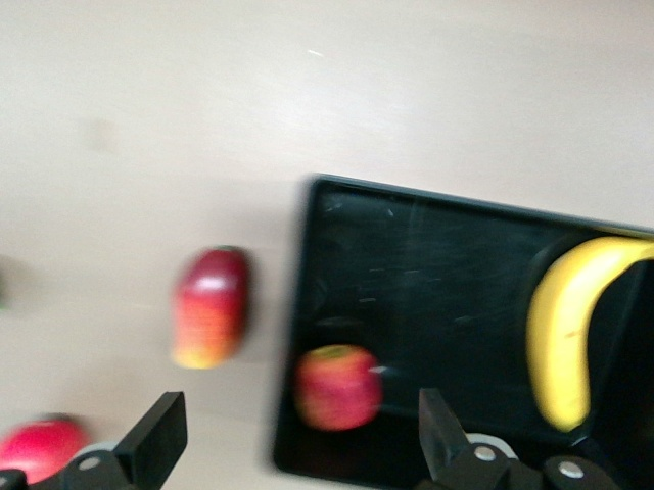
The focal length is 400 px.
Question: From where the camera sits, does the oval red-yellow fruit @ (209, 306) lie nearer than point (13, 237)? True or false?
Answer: True

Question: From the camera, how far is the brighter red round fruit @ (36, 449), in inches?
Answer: 15.1 inches

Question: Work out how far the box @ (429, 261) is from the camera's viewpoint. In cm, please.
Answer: 37.0 centimeters

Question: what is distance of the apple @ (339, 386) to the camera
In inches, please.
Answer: 13.9 inches

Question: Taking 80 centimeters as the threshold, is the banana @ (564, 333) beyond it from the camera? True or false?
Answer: False

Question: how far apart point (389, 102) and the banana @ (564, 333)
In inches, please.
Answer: 9.9 inches

